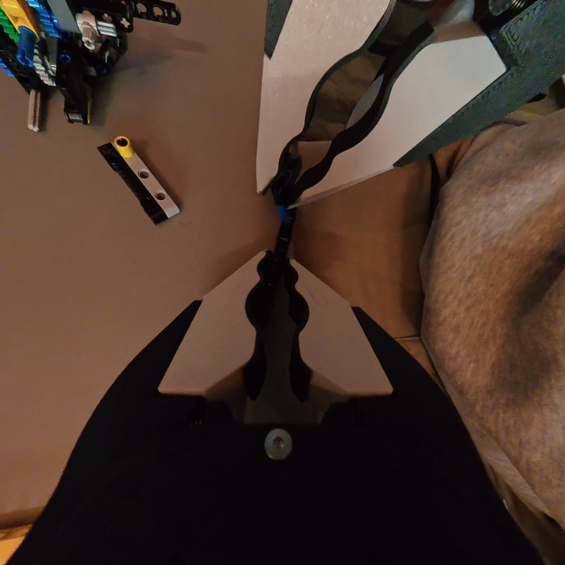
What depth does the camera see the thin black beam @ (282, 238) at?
It's roughly 150 millimetres from the lens.

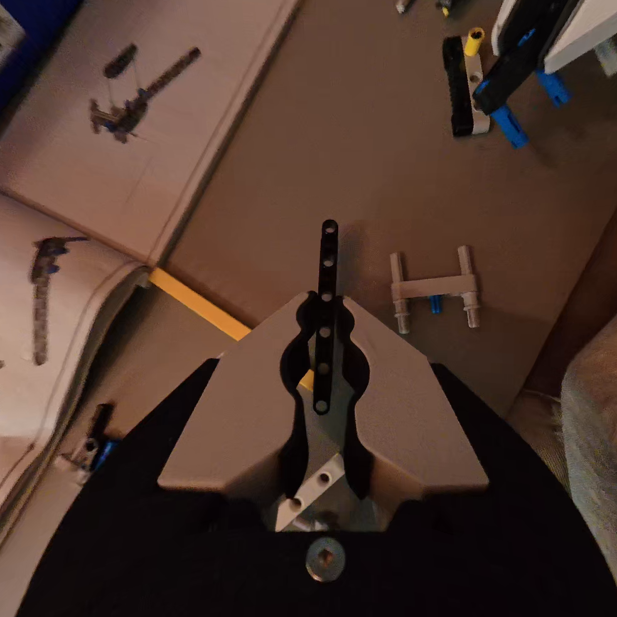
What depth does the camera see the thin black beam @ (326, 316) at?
It's roughly 146 millimetres from the lens.

